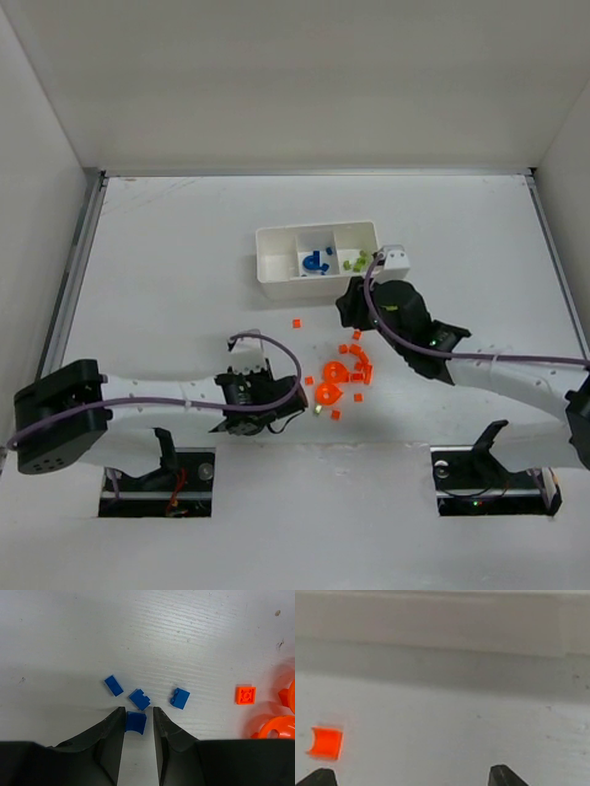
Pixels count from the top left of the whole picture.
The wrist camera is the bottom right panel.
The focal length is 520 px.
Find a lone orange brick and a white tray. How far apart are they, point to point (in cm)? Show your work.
Lone orange brick: at (325, 742), depth ~ 29.3 cm
White tray: at (440, 602), depth ~ 21.2 cm
Gap in the image plane ~ 8.9 cm
Depth gap = 29.3 - 21.2 = 8.1 cm
Straight-line distance = sqrt(gap in the image plane**2 + depth gap**2) = sqrt(8.9**2 + 8.1**2) = 12.0 cm
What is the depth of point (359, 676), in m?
0.299
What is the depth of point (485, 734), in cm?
26.9
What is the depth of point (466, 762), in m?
0.269
